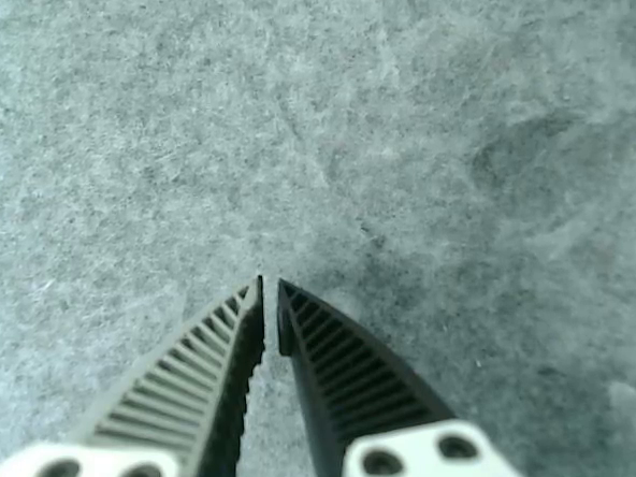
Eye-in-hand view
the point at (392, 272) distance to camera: 14.2 centimeters.
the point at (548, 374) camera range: 13.3 centimeters.
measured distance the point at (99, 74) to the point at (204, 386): 12.1 centimeters.
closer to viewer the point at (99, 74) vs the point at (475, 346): The point at (475, 346).
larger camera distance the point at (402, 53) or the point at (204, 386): The point at (402, 53).
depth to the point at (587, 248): 13.8 centimeters.
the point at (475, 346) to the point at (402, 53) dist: 9.3 centimeters.
